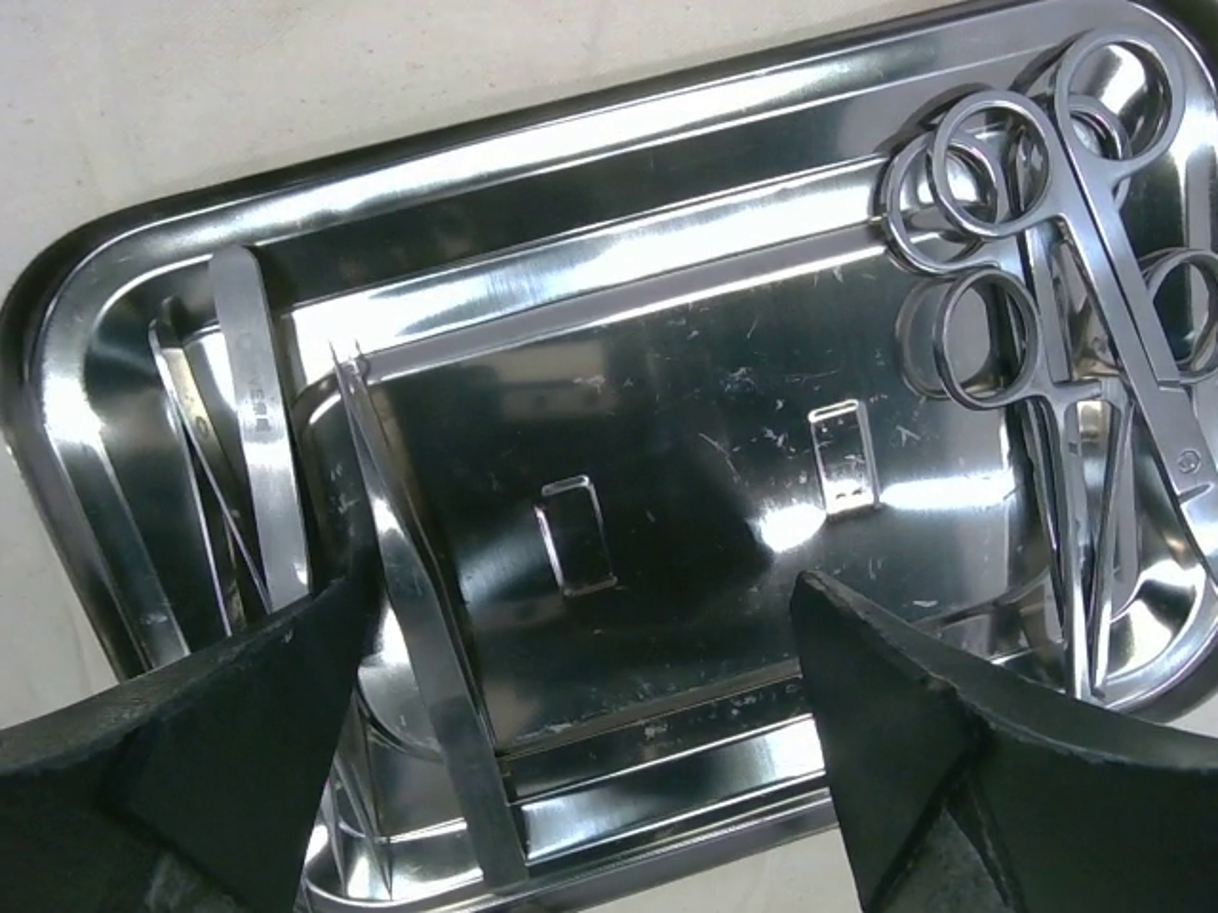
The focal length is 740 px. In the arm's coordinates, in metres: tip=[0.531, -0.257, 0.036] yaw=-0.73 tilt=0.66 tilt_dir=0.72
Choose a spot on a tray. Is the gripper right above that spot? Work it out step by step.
Tray: at (623, 303)
Spot straight below the gripper: (577, 568)
Gap right in the picture ≈ 0.009 m
Gap up in the picture ≈ 0.055 m
Picture right, in the arm's axes = (cos(yaw), sin(yaw)) = (cos(-0.73), sin(-0.73)) = (0.745, -0.667)
Picture up, in the arm's axes = (-sin(yaw), cos(yaw)) = (0.667, 0.745)
Move = gap right · picture right + gap up · picture up = 0.009 · (0.745, -0.667) + 0.055 · (0.667, 0.745) = (0.043, 0.035) m
Target = tip + move = (0.531, -0.257) + (0.043, 0.035) = (0.574, -0.222) m
Length of the move = √(0.043² + 0.035²) = 0.055 m
Lined up (within 0.02 m)? 0.055 ≥ 0.02, so no
